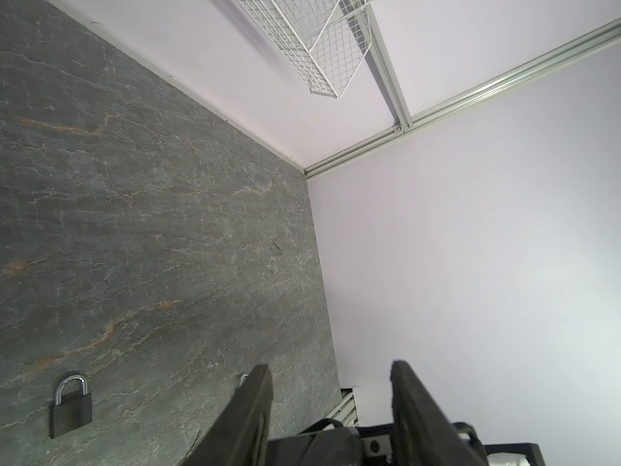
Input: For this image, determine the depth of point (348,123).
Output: about 81.0 centimeters
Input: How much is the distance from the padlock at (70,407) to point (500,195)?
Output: about 92.4 centimeters
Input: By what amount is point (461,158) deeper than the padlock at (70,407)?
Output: about 45.7 centimeters
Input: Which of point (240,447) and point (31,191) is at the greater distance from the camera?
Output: point (31,191)
